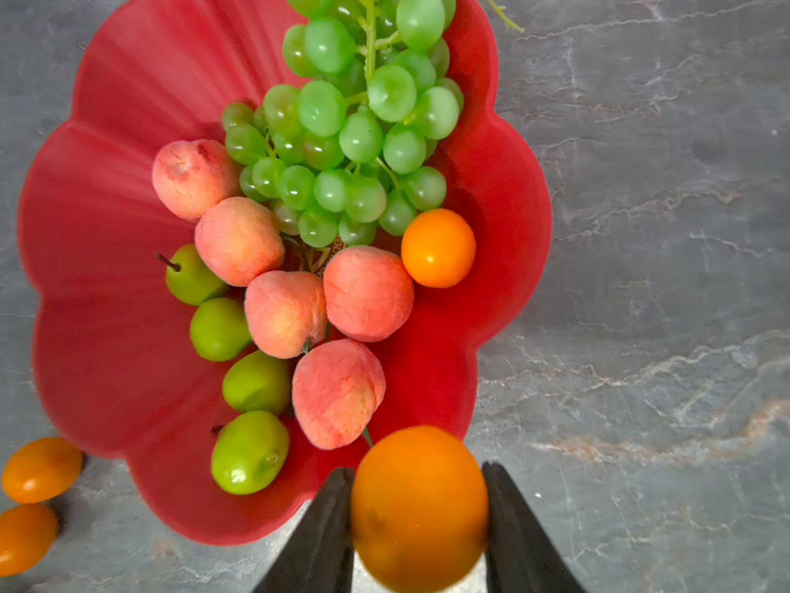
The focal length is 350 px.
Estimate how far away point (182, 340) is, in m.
0.20
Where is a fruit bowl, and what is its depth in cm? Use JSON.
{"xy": [102, 273], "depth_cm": 19.1}
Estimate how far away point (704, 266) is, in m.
0.17
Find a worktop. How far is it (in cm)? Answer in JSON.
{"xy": [712, 296], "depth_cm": 16.6}
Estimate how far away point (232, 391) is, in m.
0.17
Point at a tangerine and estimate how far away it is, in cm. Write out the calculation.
Position in the image: (420, 509)
Endpoints: (351, 510), (489, 510)
Size in pixels = 489 - 351 = 138 px
Actual size ≈ 3.1 cm
Depth = focal length * actual size / size in pixels = 350 * 3.1 / 138 = 7.9 cm
